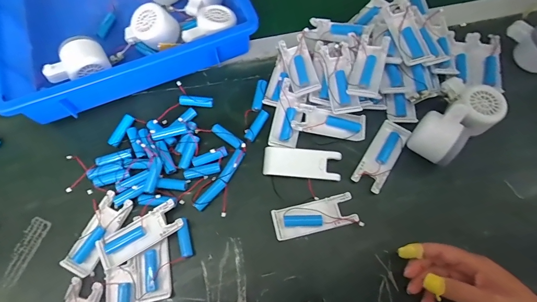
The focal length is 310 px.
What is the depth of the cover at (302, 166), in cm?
43.3
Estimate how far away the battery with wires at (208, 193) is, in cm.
43.1
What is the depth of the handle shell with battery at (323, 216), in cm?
41.2
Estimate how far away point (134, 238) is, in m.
0.40
